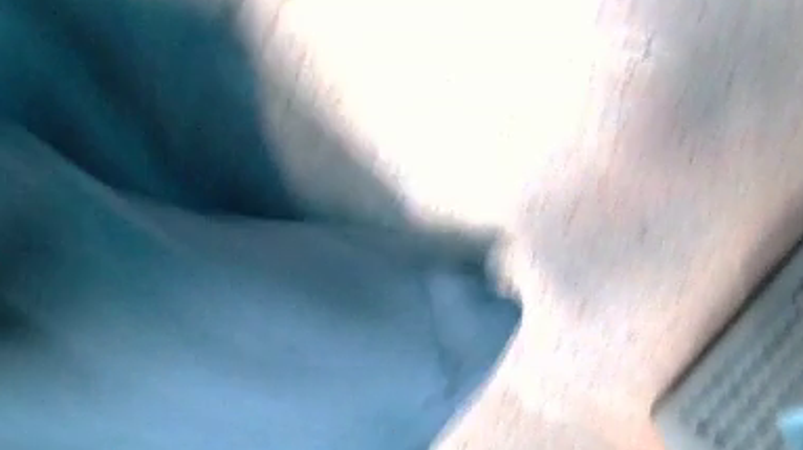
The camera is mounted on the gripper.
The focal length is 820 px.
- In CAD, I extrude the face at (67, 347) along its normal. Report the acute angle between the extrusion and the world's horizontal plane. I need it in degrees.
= 78
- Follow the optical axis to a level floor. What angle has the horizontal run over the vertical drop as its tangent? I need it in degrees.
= 55
